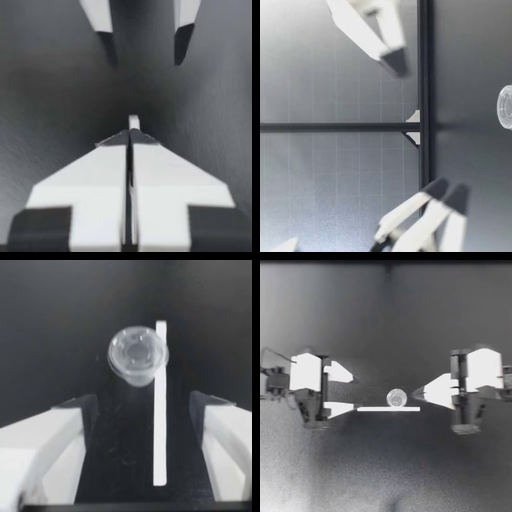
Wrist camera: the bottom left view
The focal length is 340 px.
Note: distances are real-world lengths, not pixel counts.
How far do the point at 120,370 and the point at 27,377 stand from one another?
76 mm

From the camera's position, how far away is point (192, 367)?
271 mm

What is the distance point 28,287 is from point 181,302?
146 millimetres

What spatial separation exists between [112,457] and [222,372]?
11.0cm

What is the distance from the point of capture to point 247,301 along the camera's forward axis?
298 millimetres

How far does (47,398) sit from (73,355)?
0.043 metres

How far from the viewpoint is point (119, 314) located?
30.2 cm

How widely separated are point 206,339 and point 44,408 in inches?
5.69

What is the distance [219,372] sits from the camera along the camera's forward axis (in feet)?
0.876

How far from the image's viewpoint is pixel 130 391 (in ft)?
0.871

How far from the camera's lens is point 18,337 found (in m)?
0.298

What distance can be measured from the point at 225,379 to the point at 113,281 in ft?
0.466

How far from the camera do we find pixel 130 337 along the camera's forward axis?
27.8cm

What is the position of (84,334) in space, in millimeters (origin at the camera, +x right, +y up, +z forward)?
(-36, 45, 295)

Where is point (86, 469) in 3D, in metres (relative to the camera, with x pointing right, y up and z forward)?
(-0.028, -0.059, 0.240)

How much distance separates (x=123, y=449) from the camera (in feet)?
0.801

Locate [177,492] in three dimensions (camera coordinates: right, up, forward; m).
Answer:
(0.035, -0.073, 0.228)

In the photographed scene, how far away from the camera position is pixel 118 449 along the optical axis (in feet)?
0.803
